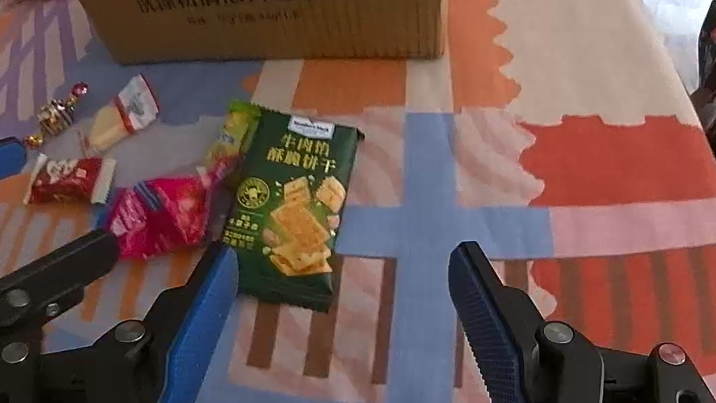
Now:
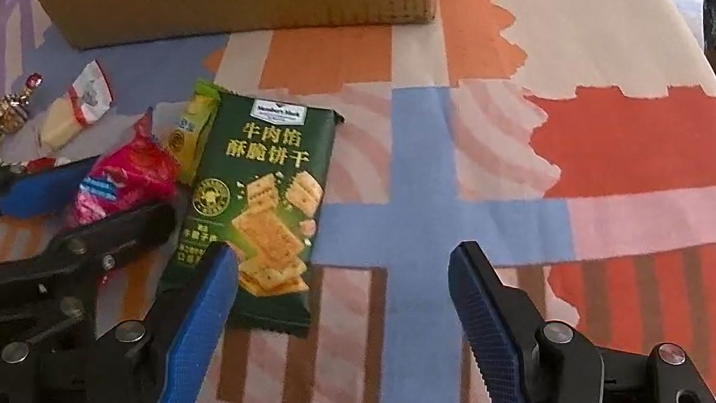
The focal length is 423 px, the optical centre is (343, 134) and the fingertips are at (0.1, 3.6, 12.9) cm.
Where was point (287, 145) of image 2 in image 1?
[318, 154]
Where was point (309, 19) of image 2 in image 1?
[336, 51]
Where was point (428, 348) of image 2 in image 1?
[429, 326]
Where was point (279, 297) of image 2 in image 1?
[307, 277]
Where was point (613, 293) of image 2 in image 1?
[587, 287]
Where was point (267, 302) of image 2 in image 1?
[296, 281]
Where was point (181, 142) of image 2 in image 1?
[223, 152]
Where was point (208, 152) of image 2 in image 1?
[250, 158]
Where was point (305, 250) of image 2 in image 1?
[330, 239]
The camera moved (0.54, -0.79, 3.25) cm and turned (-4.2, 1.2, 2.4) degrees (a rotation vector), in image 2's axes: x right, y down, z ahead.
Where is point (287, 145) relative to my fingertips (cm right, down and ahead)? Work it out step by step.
In image 1: (318, 154)
Lens distortion: small
Corrected for the turn = (318, 154) rotated by (4.2, -1.2, -2.4) degrees = (309, 124)
Shift in x = 309 - 287 = 22 px
Pixels from centre = 309 - 343 = -34 px
Depth = (focal length · move right - pixels from centre · move ahead) / shift = (423 · 0.54 - (-34) · 3.25) / 22 = (228.42 - (-110.5)) / 22 = 338.92 / 22 = 15.4 cm
Right of the camera = (x - centre x) · depth / focal length = (287 - 343) · 15.4 / 423 = -2.0 cm
Down from the camera = (y - centre y) · depth / focal length = (145 - 134) · 15.4 / 423 = 0.4 cm
Offset = (right, down, depth) - fingertips = (-2.0, 0.4, 15.4) - (0.1, 3.6, 12.9) = (-2.1, -3.2, 2.5) cm
Between the fingers? no
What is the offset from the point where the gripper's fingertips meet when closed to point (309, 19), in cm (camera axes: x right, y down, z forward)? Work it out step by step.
In image 1: (336, 51)
Lens distortion: small
Corrected for the turn = (336, 51) rotated by (4.2, -1.2, -2.4) degrees = (323, 19)
Shift in x = 323 - 309 = 14 px
Pixels from centre = 323 - 343 = -20 px
Depth = (focal length · move right - pixels from centre · move ahead) / shift = (423 · 0.54 - (-20) · 3.25) / 14 = (228.42 - (-65)) / 14 = 293.42 / 14 = 21.0 cm
Right of the camera = (x - centre x) · depth / focal length = (309 - 343) · 21.0 / 423 = -1.7 cm
Down from the camera = (y - centre y) · depth / focal length = (19 - 134) · 21.0 / 423 = -5.7 cm
Offset = (right, down, depth) - fingertips = (-1.7, -5.7, 21.0) - (0.1, 3.6, 12.9) = (-1.8, -9.3, 8.1) cm
Between the fingers? no
